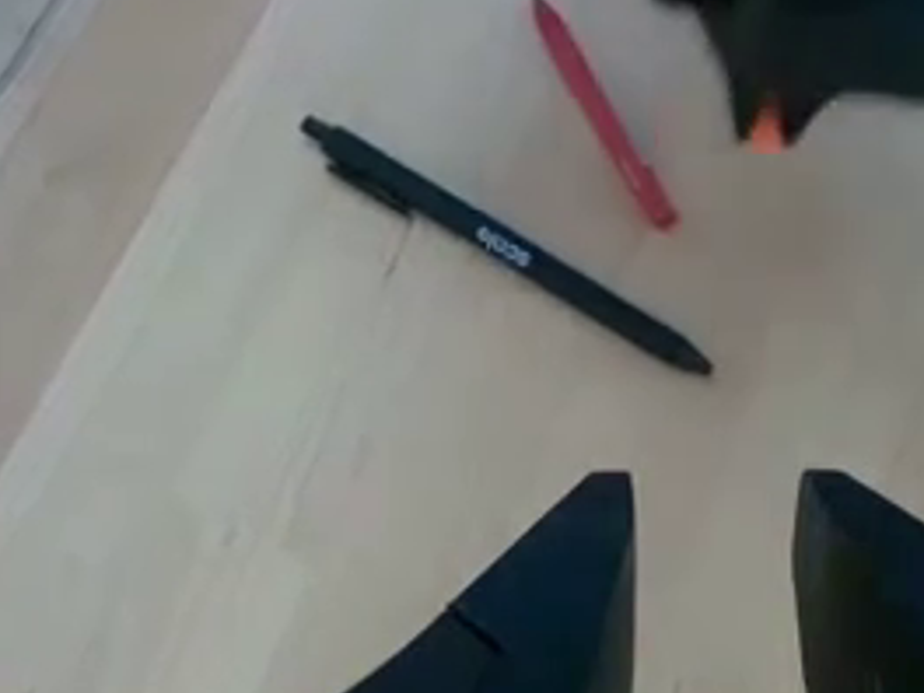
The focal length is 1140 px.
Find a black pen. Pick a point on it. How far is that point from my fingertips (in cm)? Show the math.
Where the fingertips would meet: at (714, 546), depth ≈ 11.0 cm
Black pen: at (362, 162), depth ≈ 34.6 cm
Ahead = object depth − fingertip depth = 34.6 − 11.0 = 23.6 cm
Right of the fingertips ≈ -8.5 cm
Down from the fingertips ≈ -7.6 cm
Total distance = √(ahead² + right² + down²) = √(23.6² + (-8.5)² + (-7.6)²) = 26.2 cm
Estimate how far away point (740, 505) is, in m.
0.334
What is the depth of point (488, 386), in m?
0.338
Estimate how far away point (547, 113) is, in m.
0.361
